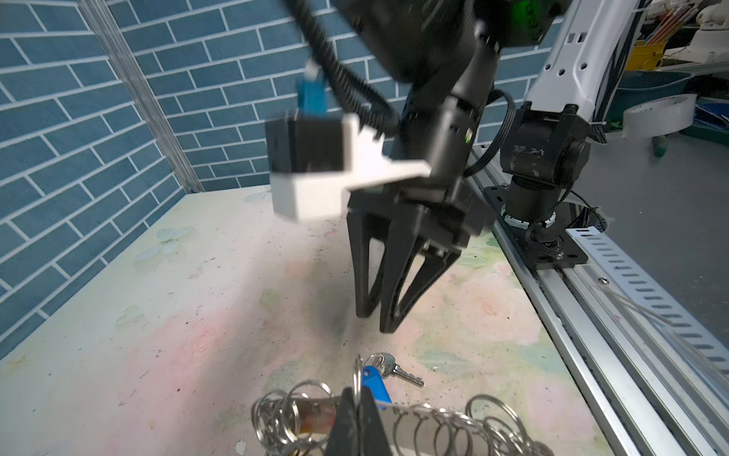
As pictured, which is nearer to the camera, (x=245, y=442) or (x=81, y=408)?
(x=245, y=442)

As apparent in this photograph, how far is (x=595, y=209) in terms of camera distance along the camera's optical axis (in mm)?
417

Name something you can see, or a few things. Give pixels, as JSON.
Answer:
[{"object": "large silvery hoop keyring", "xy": [449, 434]}]

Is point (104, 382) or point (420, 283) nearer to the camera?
point (420, 283)

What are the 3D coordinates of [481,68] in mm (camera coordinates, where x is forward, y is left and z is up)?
(163, -69, 87)

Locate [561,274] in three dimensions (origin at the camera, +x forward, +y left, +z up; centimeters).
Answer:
(33.7, -25.3, -5.7)

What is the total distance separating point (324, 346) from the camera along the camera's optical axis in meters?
0.286

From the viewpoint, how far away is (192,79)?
1.980ft

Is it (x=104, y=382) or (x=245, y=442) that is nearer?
(x=245, y=442)

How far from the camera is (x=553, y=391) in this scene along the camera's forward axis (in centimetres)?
22.8

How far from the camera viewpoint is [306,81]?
4.66 inches

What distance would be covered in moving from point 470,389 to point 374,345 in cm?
10.2

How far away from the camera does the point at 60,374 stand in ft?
0.977

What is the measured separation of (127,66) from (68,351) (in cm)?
56.3

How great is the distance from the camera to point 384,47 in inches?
5.33

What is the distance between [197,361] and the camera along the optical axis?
29.1cm

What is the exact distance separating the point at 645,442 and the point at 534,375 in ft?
0.250

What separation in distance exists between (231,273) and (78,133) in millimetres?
414
